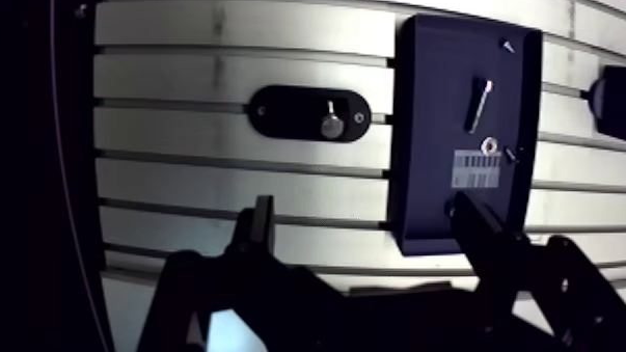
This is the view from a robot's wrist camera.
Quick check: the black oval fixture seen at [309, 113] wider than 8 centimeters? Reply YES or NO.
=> NO
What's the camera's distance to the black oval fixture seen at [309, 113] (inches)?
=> 13.1
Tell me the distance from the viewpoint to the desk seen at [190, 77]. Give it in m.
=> 0.336
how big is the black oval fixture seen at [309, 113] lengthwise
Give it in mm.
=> 108
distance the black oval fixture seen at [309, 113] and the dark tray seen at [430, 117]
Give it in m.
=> 0.106
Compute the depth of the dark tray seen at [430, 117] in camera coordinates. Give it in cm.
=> 33.5
